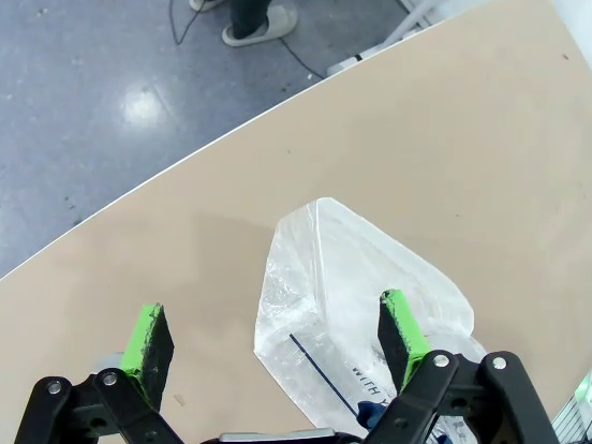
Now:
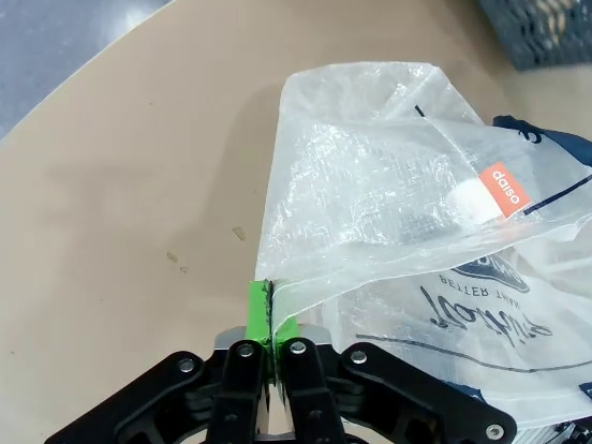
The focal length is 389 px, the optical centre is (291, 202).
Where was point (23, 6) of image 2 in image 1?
[28, 93]
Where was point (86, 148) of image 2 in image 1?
[55, 315]
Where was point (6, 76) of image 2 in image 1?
[8, 161]
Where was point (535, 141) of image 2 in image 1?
hidden
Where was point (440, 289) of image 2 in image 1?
out of view
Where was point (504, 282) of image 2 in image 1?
out of view
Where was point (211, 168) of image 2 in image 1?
hidden
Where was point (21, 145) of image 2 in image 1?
[3, 300]
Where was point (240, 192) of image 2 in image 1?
[183, 368]
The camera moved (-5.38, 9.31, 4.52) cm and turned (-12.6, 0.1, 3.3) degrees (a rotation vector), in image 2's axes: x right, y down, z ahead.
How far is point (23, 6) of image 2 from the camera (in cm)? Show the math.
Match in image 1: (28, 93)
Lens distortion: too large to triangulate
Depth by eye ≈ 95.8 cm
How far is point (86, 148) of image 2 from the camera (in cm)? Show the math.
Match in image 1: (55, 315)
Lens distortion: too large to triangulate
Depth by eye ≈ 28.5 cm
